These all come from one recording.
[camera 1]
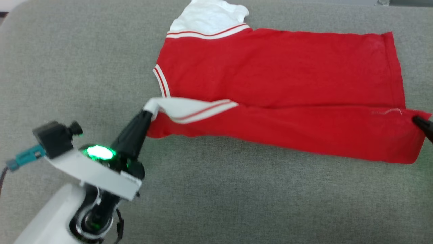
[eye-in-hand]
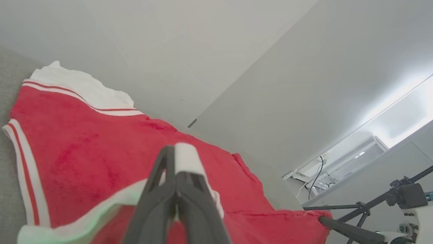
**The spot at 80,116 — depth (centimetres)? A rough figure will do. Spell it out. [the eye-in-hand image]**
Twenty-six centimetres.

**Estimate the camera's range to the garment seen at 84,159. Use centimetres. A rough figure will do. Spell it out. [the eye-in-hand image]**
Twenty-three centimetres.

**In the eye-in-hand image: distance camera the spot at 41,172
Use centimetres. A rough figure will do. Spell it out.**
Nineteen centimetres.

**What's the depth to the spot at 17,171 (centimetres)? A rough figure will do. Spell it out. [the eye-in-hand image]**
Seventeen centimetres.

